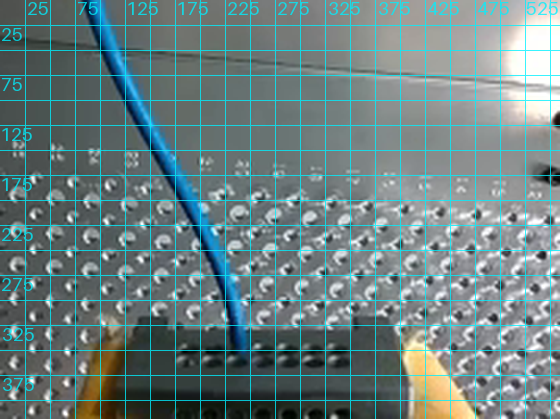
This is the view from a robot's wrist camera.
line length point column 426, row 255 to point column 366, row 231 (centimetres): 4
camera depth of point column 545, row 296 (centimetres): 47
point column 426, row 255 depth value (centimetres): 46
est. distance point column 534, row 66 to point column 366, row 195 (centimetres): 11
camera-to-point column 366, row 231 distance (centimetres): 45
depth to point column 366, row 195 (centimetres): 45
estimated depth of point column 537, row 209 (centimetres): 45
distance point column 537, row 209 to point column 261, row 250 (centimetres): 15
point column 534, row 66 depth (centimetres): 43
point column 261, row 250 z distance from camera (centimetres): 45
